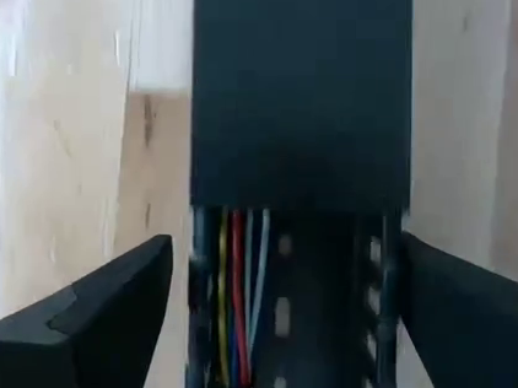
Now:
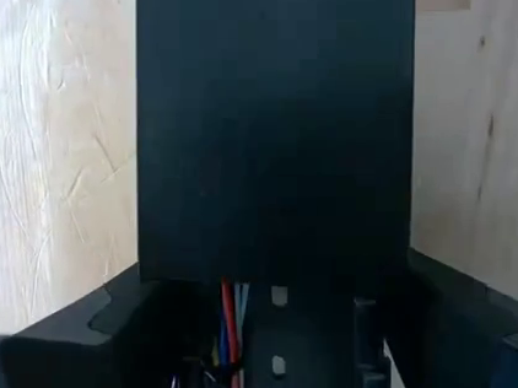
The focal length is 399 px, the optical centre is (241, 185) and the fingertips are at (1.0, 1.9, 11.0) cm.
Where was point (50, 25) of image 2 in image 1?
[20, 21]
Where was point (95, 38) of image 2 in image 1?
[63, 34]
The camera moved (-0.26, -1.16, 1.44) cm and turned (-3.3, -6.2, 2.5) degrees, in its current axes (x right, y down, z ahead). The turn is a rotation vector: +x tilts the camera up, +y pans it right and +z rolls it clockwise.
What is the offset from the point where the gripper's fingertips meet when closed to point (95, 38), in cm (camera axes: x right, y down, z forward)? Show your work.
Same point in image 1: (63, 34)
Lens distortion: small
Without the rotation = (63, 34) rotated by (3.3, 6.2, -2.5) degrees = (103, 21)
Shift in y = 21 - 38 = -17 px
Pixels from centre = 21 - 185 = -164 px
Depth = (focal length * move down - pixels from centre * move ahead) / shift = (399 * (-1.16) - (-164) * 1.44) / (-17) = (-462.84 - (-236.16)) / (-17) = -226.68 / (-17) = 13.3 cm
Right of the camera = (x - centre x) * depth / focal length = (95 - 241) * 13.3 / 399 = -4.9 cm
Down from the camera = (y - centre y) * depth / focal length = (38 - 185) * 13.3 / 399 = -4.9 cm
Offset = (right, down, depth) - fingertips = (-4.9, -4.9, 13.3) - (1.0, 1.9, 11.0) = (-5.9, -6.8, 2.3) cm
Between the fingers? no
